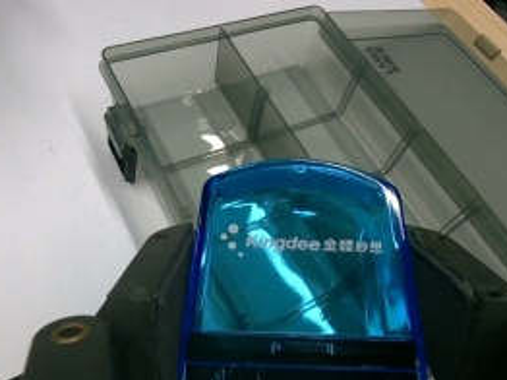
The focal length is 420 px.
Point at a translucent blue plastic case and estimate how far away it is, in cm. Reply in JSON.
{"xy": [302, 348], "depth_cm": 7.3}
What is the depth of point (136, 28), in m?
0.27
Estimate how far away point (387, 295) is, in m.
0.08
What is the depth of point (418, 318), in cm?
7.6
